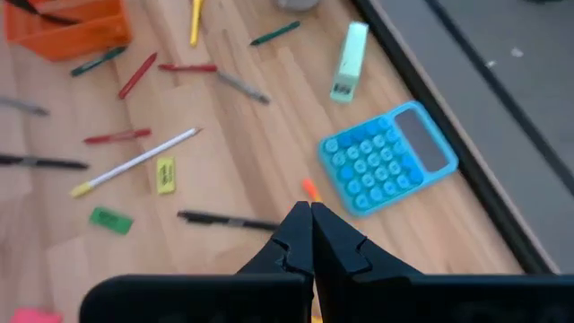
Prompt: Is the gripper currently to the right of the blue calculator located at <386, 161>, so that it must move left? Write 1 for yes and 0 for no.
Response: 0

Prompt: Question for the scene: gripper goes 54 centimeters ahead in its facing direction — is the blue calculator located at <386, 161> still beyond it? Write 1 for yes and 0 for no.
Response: 0

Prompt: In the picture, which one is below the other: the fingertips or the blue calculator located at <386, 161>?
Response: the fingertips

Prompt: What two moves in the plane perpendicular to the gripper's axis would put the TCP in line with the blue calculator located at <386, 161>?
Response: 11.9 centimeters to the right, then 7.2 centimeters down

